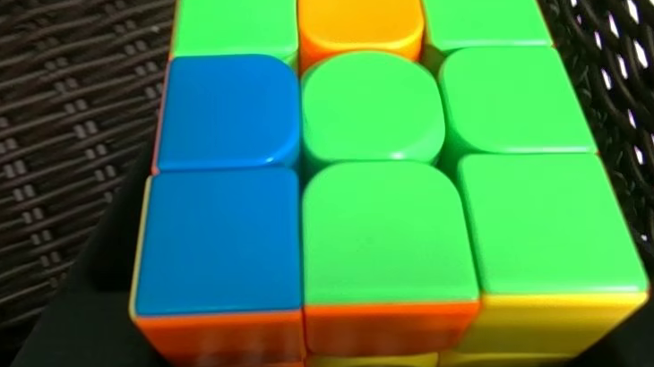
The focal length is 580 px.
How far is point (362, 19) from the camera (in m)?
0.087
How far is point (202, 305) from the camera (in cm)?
6.1
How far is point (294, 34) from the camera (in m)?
0.084
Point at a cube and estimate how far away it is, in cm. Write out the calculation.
Position in the image: (373, 104)
Endpoints: (303, 114), (441, 104)
Apparent size = √((441 - 303)² + (114 - 104)²) = 138 px
Real size ≈ 1.8 cm
Depth = focal length × real size / apparent size = 580 × 1.8 / 138 = 7.6 cm
